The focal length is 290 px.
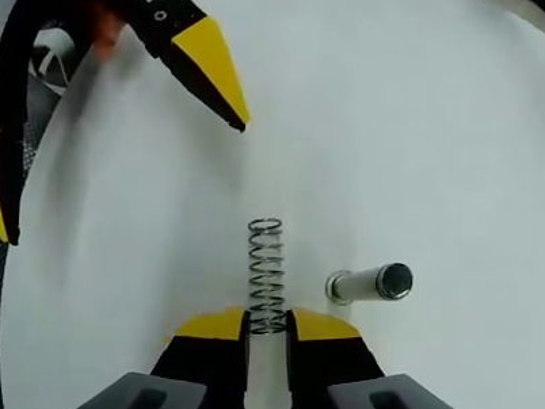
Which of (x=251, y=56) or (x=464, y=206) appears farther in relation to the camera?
(x=251, y=56)

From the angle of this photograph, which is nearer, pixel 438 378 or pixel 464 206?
pixel 438 378

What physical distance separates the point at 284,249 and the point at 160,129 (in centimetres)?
9.8

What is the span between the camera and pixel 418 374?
119mm

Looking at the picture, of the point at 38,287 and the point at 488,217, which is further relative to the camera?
the point at 488,217

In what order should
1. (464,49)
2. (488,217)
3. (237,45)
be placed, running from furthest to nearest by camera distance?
(464,49), (237,45), (488,217)

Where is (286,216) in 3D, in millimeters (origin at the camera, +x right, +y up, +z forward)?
(7, -6, 143)

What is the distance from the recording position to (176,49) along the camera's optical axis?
0.095 meters

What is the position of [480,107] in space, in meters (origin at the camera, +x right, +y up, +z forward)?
(0.170, 0.075, 0.178)

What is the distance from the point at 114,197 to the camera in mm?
141

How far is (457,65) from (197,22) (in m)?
0.221

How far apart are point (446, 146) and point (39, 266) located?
26.5cm

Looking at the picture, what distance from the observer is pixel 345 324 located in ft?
0.312

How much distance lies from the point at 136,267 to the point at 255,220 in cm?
6.5

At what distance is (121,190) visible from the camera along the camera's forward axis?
0.467 feet

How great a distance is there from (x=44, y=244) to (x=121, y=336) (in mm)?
73

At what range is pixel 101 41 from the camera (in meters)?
0.124

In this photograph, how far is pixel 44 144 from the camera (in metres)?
0.149

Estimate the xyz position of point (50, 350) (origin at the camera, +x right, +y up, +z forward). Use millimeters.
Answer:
(-122, -85, 110)

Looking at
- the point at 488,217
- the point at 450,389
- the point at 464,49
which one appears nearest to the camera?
the point at 450,389

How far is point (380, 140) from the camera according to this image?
16.1 centimetres

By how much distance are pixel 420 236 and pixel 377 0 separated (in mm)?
226

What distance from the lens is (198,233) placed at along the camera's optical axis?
138mm
